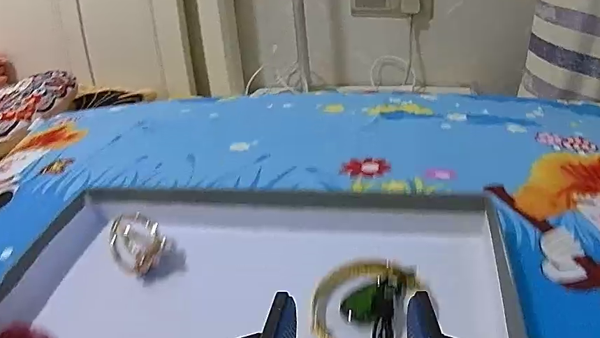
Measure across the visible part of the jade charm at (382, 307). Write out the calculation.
Actual size ~ 3.0 cm
Edges: (364, 325), (407, 284)
Apparent size = sqrt((407 - 364)**2 + (325 - 284)**2) = 59 px
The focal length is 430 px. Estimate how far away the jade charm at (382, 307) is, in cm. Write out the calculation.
Distance = focal length * actual size / apparent size = 430 * 3.0 / 59 = 21.9 cm
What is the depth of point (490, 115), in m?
0.429
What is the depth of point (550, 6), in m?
0.575
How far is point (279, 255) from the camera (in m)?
0.260
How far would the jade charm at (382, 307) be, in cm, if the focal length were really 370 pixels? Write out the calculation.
Distance = focal length * actual size / apparent size = 370 * 3.0 / 59 = 18.8 cm
